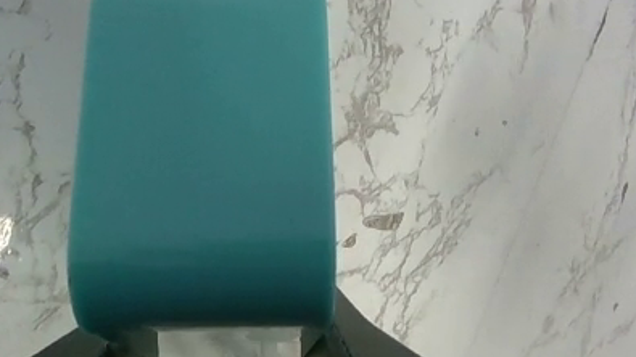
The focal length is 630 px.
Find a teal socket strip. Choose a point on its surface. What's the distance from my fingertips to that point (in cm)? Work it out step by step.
Where the fingertips would meet: pixel (227, 287), depth ≈ 14.9 cm
Teal socket strip: pixel (203, 176), depth ≈ 8.8 cm
Ahead = object depth - fingertip depth = 8.8 - 14.9 = -6.1 cm
Right of the fingertips ≈ -0.3 cm
Down from the fingertips ≈ -2.3 cm
Total distance = √(ahead² + right² + down²) = √((-6.1)² + (-0.3)² + (-2.3)²) = 6.5 cm
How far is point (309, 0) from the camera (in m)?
0.10
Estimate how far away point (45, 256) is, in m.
0.20
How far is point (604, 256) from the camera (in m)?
0.43
